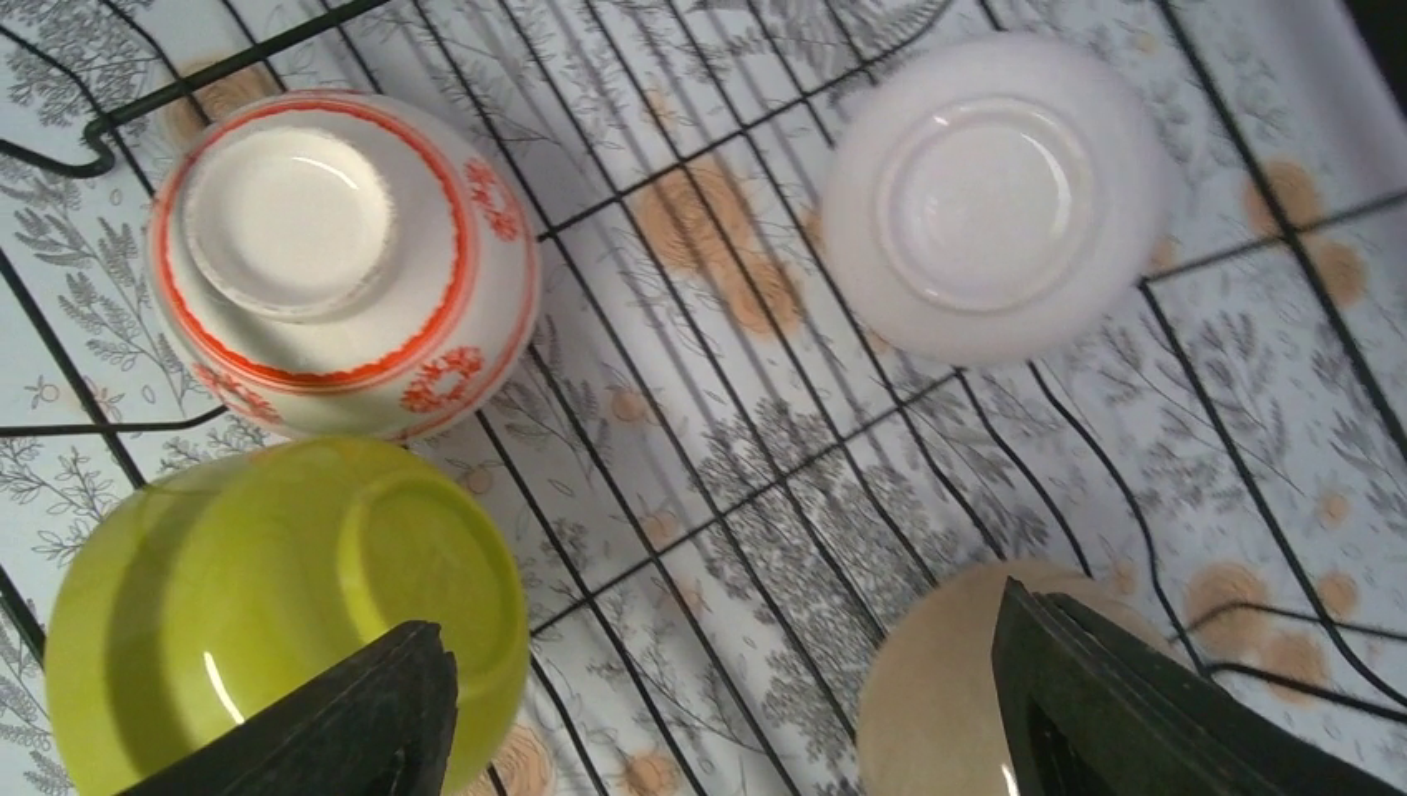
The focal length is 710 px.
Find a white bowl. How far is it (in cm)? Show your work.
Location: (999, 186)
Endpoints: (876, 94), (1109, 306)
Size in pixels = √((1109 − 876)² + (306 − 94)²) = 315 px
Actual size ≈ 9.4 cm
Distance = focal length × actual size ÷ size in pixels = 710 × 9.4 ÷ 315 = 21.2 cm
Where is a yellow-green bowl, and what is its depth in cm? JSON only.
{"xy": [306, 543], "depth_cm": 15.1}
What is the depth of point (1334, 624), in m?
0.31
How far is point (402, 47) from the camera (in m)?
0.26
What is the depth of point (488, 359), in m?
0.22
